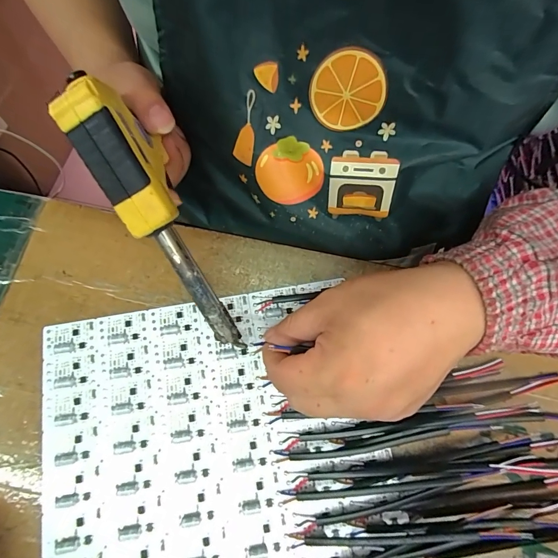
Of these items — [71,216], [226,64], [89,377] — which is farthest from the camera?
[71,216]

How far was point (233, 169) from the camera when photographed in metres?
0.254

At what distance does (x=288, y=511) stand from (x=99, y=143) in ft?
0.836

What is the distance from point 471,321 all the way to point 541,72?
13.0 centimetres

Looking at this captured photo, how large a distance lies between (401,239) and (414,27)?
145 millimetres

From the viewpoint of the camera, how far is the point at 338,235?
27.4cm

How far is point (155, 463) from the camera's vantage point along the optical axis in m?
0.220

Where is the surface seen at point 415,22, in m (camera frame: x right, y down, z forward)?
(0.067, -0.128, 0.180)

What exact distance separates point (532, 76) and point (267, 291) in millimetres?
198

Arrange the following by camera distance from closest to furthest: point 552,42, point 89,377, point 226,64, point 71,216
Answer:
point 552,42, point 226,64, point 89,377, point 71,216

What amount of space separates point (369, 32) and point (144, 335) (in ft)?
0.788

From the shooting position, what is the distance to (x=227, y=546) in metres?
0.210

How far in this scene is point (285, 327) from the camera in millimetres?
228

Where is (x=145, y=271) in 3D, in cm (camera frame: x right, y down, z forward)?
(-11.1, -0.6, 26.5)

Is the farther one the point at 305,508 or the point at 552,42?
the point at 305,508

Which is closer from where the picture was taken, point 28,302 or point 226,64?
point 226,64

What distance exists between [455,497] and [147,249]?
0.958 ft

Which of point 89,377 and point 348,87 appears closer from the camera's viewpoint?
point 348,87

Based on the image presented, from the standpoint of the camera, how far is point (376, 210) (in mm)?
252

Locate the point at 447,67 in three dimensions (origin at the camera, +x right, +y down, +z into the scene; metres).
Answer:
(0.086, -0.110, 0.188)

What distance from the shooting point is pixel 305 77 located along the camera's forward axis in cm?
21.4

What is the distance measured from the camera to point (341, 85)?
0.210 metres

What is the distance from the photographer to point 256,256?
28.0cm
